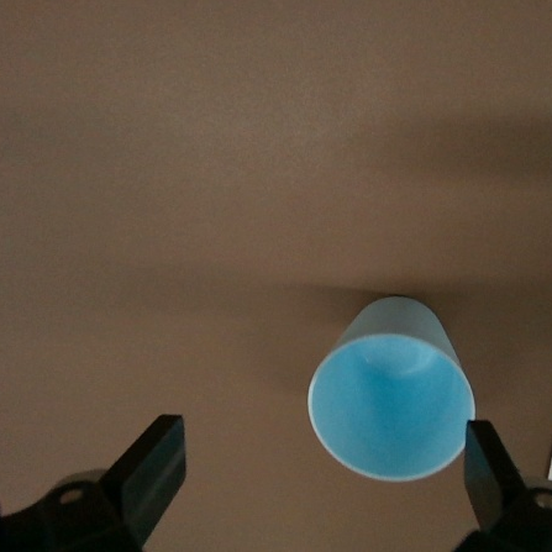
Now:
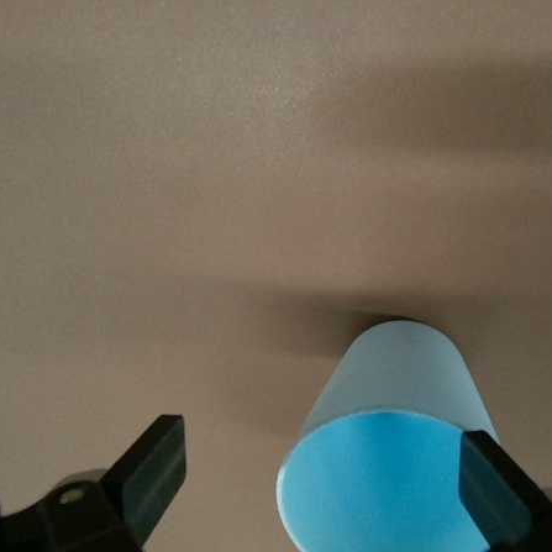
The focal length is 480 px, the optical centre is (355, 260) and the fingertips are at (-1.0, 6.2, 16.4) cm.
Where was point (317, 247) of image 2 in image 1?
[328, 244]
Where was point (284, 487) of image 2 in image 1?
[313, 402]
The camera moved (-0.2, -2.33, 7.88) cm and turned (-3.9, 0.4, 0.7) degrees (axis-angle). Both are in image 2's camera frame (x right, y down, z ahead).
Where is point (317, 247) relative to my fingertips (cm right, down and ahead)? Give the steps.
Same point in image 1: (328, 244)
Lens distortion: small
Without the rotation = (328, 244) rotated by (3.9, -0.4, -0.7) degrees = (324, 212)
Shift in y = 212 - 247 = -35 px
Pixels from centre = 212 - 260 = -48 px
Depth = (focal length × move down - pixels from centre × move ahead) / shift = (480 × (-2.33) - (-48) × 7.88) / (-35) = (-1118.4 - (-378.24)) / (-35) = -740.16 / (-35) = 21.1 cm
Right of the camera = (x - centre x) × depth / focal length = (317 - 355) × 21.1 / 480 = -1.7 cm
Down from the camera = (y - centre y) × depth / focal length = (247 - 260) × 21.1 / 480 = -0.6 cm
From the fingertips = (right, down, depth) - fingertips = (-1.7, -0.6, 21.1) - (-1.0, 6.2, 16.4) = (-0.7, -6.8, 4.7) cm
Is that point where the fingertips would close? no
